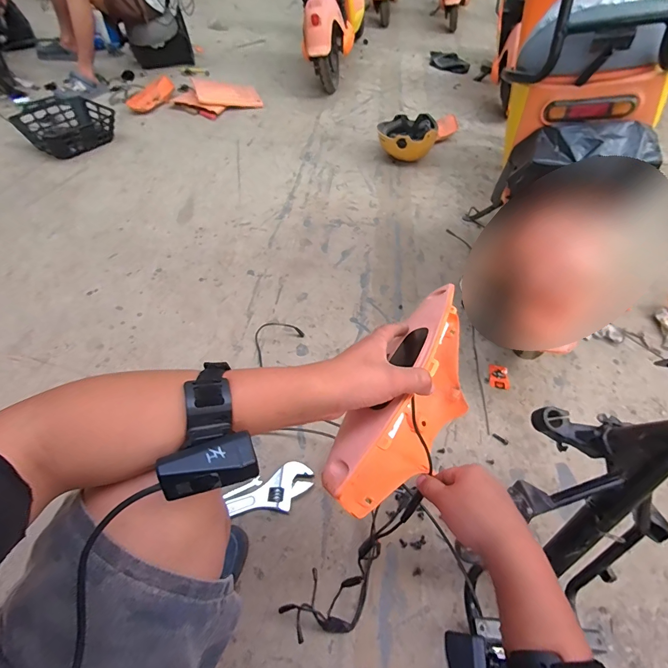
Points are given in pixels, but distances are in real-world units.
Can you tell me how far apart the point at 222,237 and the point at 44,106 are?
0.998 meters

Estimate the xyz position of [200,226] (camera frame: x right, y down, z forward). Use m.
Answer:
(-0.469, -0.376, 1.236)

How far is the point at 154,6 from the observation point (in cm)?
183.4

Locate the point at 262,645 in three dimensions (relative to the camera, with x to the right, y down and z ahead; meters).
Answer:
(-0.120, 0.524, 0.594)

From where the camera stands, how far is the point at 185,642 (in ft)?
1.012

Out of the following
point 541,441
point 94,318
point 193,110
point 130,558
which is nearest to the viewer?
point 130,558

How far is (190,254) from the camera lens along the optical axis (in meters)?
1.152

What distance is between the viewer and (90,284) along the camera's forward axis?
1027 mm

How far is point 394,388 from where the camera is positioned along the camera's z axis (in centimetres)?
33.2

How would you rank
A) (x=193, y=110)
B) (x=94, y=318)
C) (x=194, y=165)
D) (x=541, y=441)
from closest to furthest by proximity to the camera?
(x=541, y=441) → (x=94, y=318) → (x=194, y=165) → (x=193, y=110)

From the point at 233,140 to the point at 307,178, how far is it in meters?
0.433

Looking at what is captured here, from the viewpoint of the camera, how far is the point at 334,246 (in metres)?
1.236

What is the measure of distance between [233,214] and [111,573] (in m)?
1.192

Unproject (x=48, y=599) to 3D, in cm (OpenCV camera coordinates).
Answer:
(-22.0, 20.5, 27.1)

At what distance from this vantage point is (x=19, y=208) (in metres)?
1.149

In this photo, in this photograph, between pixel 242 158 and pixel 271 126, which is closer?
pixel 242 158

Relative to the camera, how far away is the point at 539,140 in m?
0.720

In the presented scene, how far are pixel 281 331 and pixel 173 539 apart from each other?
71.0 cm

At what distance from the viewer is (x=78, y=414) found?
0.259 meters

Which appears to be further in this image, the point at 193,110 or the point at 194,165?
the point at 193,110

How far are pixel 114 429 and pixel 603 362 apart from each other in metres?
1.214

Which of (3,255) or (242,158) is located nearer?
(3,255)

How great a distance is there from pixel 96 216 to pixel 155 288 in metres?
0.401
